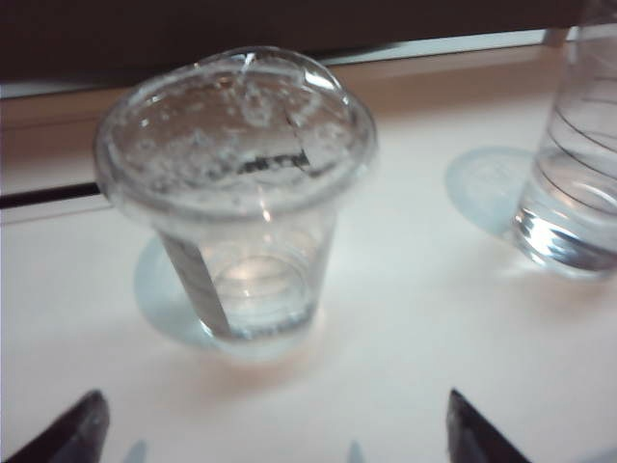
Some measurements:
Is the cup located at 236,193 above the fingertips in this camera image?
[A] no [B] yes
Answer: [B]
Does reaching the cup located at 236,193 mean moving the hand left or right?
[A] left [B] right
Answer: [A]
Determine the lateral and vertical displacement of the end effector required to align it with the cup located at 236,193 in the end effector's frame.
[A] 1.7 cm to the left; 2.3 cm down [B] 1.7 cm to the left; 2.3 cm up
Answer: [B]
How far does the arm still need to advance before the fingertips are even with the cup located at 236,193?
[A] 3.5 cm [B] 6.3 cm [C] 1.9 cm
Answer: [B]
